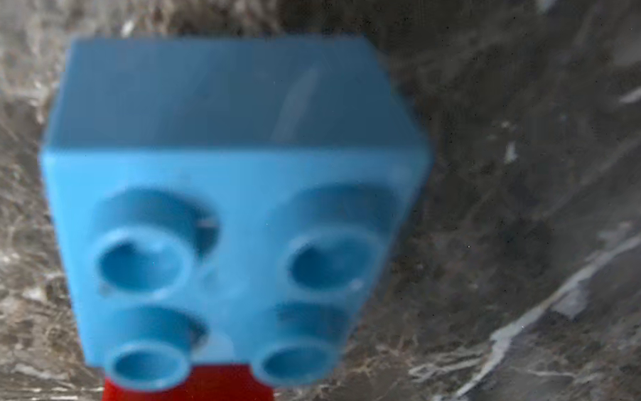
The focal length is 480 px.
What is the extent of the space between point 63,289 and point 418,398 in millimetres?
126

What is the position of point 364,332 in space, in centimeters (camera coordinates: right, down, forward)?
(1.0, 3.4, 14.2)

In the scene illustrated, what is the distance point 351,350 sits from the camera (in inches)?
5.82

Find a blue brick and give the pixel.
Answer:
(234, 210)

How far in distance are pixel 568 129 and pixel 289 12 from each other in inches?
2.31

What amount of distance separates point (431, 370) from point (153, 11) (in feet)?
0.45

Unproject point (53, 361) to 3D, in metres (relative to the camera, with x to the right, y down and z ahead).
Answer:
(-0.075, 0.043, 0.122)

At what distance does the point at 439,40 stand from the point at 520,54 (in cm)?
1.4

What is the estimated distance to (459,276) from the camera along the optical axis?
5.17 inches

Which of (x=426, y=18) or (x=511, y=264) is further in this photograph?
(x=511, y=264)

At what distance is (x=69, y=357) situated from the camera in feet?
0.40

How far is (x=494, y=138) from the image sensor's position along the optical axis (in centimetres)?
10.1

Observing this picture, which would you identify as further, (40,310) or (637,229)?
(637,229)

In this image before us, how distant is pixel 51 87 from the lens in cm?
6.8

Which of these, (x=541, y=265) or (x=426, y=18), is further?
(x=541, y=265)

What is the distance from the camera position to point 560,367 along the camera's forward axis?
0.18 metres

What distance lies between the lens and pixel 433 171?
103 millimetres

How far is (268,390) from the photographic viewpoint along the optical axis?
3.53 inches
